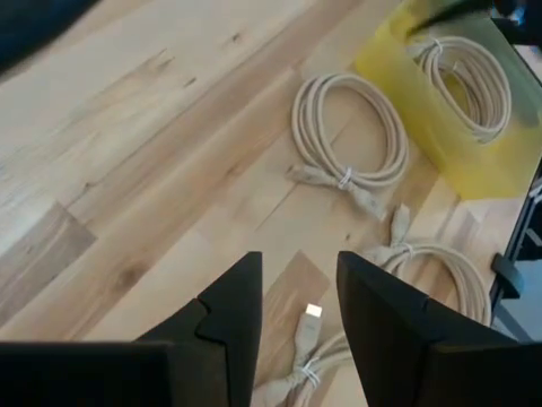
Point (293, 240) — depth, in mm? The depth is 349mm.
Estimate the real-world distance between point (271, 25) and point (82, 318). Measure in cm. Around 33.9cm.
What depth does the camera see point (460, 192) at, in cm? 46.9cm from the camera.
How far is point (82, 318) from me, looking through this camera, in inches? Around 10.2in.
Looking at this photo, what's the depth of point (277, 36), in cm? 40.1cm.
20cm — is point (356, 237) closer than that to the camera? Nope
